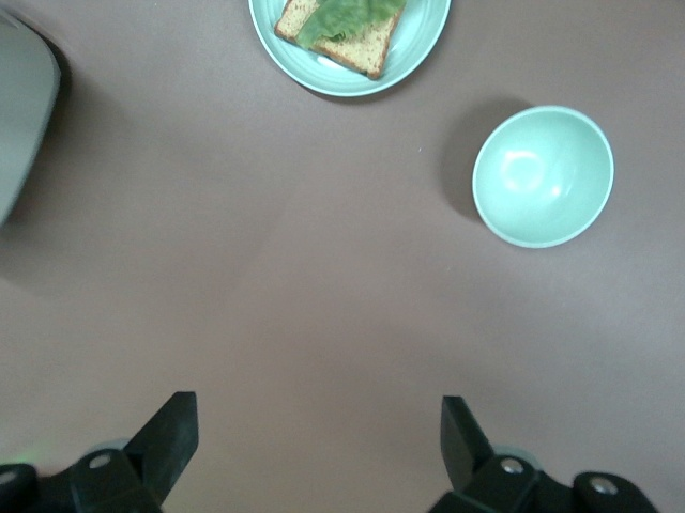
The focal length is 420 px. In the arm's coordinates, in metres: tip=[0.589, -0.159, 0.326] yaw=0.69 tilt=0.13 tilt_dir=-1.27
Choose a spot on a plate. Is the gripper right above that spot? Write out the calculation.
Plate: at (424, 16)
Where the gripper would land: (350, 256)
Gap right in the image ≈ 0.080 m
Gap up in the image ≈ 0.249 m
Image right, in the arm's axes = (cos(yaw), sin(yaw)) = (cos(0.69), sin(0.69)) = (0.771, 0.637)
Image up, in the arm's axes = (-sin(yaw), cos(yaw)) = (-0.637, 0.771)
Move = gap right × image right + gap up × image up = 0.080 × (0.771, 0.637) + 0.249 × (-0.637, 0.771) = (-0.097, 0.243) m
Goal = tip + move = (0.589, -0.159) + (-0.097, 0.243) = (0.492, 0.084) m
Length of the move = √((-0.097)² + 0.243²) = 0.262 m
Lined up (within 0.02 m)? 0.262 ≥ 0.02, so no
